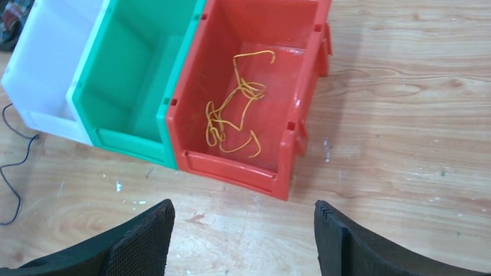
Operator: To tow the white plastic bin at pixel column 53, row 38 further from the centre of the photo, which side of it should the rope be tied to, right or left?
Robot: left
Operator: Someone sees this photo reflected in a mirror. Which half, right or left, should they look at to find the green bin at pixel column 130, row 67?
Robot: right
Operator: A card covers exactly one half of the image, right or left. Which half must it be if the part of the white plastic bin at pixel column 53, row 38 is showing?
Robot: right
